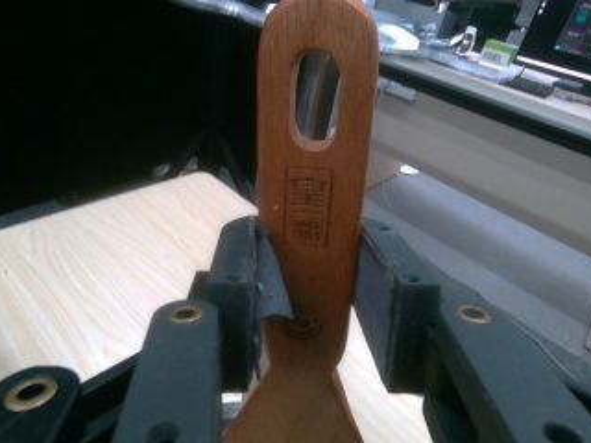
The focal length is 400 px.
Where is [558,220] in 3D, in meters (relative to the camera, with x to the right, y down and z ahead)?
(0.929, -0.004, 1.482)

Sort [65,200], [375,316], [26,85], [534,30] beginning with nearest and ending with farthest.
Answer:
[375,316] < [26,85] < [65,200] < [534,30]

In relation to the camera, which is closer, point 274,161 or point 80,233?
point 274,161

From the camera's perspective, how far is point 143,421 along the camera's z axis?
0.156 ft

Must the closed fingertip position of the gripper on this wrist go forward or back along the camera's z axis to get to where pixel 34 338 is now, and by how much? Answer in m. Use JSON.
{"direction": "forward", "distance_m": 0.330}

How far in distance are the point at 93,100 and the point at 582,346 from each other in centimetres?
189.0

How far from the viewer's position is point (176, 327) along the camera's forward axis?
2.56 inches

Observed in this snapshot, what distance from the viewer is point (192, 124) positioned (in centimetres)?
155.5

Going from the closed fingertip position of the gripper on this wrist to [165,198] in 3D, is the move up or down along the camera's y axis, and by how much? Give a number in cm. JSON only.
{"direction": "up", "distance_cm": 4.8}

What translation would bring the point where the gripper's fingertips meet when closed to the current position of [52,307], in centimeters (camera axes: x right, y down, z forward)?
(-30.6, 10.2, 36.9)

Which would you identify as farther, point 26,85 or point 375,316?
point 26,85

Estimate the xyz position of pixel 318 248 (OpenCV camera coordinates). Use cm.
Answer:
(0.5, 0.6, 9.6)

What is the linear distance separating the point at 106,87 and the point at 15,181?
37.4 centimetres

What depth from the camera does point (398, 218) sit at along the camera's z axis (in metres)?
2.028

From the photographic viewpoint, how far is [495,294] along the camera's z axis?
169.8 cm

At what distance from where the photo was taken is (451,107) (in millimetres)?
1573

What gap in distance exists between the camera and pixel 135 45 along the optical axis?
1177mm

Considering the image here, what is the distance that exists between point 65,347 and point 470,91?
110.8cm

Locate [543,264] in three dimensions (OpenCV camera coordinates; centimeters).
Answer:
(114.8, 20.1, 193.7)

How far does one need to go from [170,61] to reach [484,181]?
124.1cm

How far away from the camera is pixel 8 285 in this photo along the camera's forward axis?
49.4 centimetres

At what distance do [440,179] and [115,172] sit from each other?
4.200ft

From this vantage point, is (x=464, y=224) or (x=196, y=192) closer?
(x=196, y=192)

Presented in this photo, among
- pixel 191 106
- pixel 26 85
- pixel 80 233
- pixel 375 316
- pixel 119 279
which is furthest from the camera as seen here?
pixel 191 106

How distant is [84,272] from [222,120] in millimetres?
1162

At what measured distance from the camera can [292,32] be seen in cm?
8.2

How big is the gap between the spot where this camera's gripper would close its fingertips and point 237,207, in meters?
0.629
